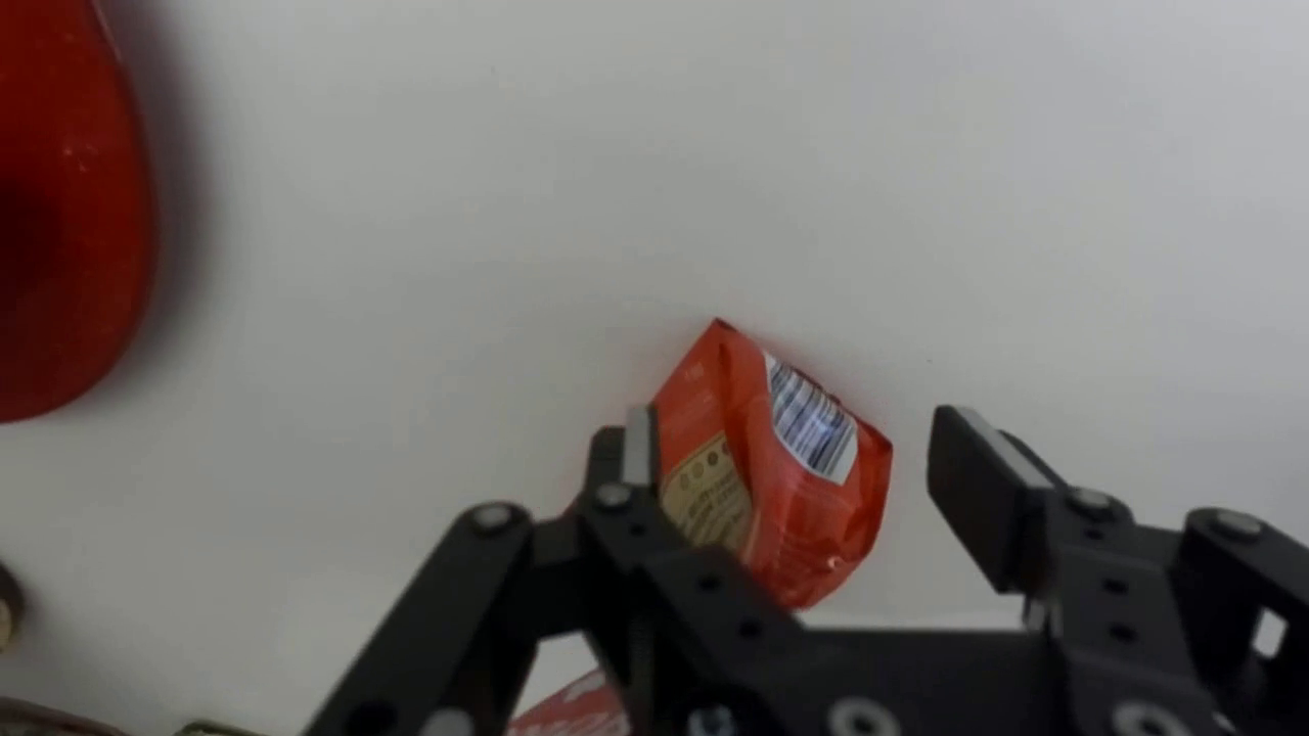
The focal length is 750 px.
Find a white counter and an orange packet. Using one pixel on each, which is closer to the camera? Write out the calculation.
White counter: pixel (408, 308), depth ≈ 25.0 cm
Orange packet: pixel (808, 512), depth ≈ 19.5 cm
Comparison: 19.5 < 25.0
Closer: orange packet
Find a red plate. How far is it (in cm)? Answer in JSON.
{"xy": [60, 225], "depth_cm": 24.2}
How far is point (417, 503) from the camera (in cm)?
29.7
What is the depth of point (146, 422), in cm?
29.7
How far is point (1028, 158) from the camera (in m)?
0.196
